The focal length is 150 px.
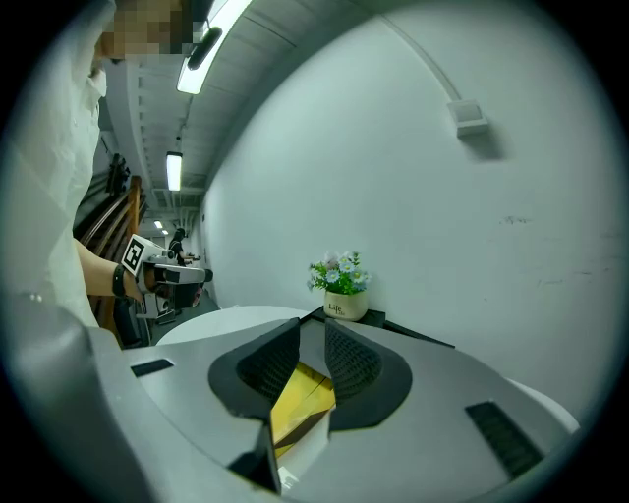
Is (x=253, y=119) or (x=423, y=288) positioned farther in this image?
(x=253, y=119)

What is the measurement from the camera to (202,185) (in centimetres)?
230.6

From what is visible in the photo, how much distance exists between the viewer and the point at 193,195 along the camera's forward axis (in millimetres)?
2475

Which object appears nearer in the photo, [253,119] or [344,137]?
[344,137]

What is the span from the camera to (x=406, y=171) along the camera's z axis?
1.138 feet

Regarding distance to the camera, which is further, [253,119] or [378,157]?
[253,119]

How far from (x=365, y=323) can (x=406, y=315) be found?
0.138 meters

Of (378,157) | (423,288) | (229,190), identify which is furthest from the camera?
(229,190)

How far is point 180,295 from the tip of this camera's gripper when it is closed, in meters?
0.304

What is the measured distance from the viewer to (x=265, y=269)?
89.1cm

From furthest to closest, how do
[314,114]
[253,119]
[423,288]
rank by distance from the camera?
1. [253,119]
2. [314,114]
3. [423,288]

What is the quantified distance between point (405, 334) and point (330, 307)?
0.661 ft

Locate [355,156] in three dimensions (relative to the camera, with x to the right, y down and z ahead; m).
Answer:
(0.136, -0.308, 0.446)

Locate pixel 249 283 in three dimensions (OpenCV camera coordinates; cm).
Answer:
(-51.3, 27.6, 108.8)

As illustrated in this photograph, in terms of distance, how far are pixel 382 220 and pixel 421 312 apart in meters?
0.288

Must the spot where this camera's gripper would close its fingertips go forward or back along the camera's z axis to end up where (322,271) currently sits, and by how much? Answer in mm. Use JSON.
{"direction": "forward", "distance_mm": 303}

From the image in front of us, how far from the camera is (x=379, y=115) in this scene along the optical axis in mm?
363

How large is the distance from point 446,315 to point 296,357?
0.429 metres

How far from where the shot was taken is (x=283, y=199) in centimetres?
71.9

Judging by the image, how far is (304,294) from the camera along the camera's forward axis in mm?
669

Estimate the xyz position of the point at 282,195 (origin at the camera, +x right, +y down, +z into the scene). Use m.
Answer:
(-0.164, -0.265, 0.723)

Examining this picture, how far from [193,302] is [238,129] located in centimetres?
169.3

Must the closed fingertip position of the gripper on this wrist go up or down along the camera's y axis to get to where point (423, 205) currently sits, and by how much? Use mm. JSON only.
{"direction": "up", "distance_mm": 164}

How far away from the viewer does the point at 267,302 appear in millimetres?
913

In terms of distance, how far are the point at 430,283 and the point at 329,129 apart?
0.642 metres

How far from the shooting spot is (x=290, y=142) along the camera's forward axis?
2.155ft

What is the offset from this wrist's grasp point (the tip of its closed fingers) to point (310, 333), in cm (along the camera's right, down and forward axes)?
(-0.6, 17.1, 25.0)
